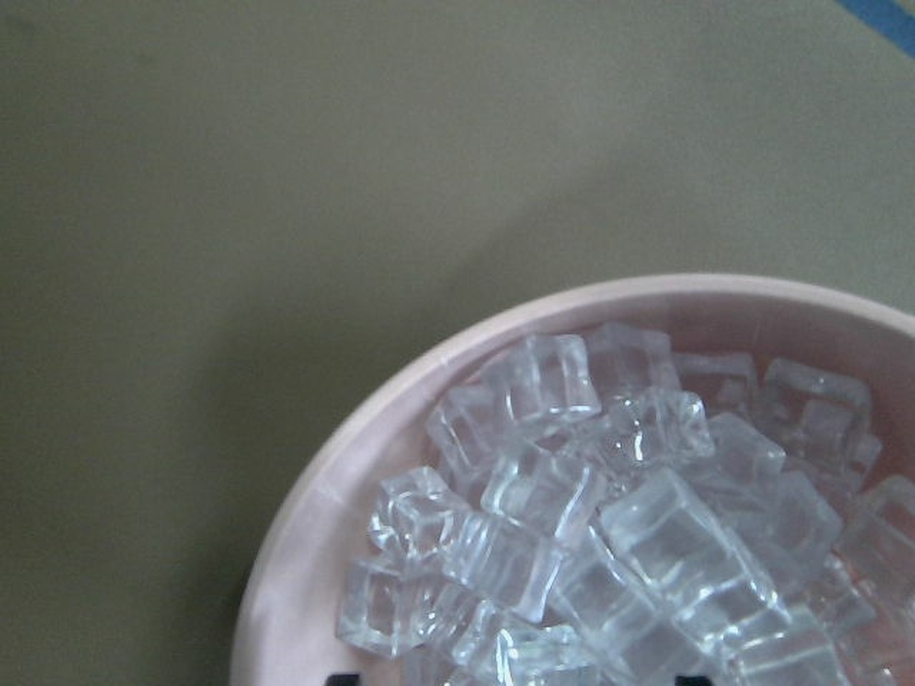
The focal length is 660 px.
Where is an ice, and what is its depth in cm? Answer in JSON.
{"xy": [722, 378], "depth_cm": 18.6}
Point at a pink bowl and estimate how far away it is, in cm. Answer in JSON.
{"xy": [821, 327], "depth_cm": 14.5}
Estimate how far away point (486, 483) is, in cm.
17.6
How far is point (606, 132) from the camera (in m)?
0.222
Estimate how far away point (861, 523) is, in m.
0.183
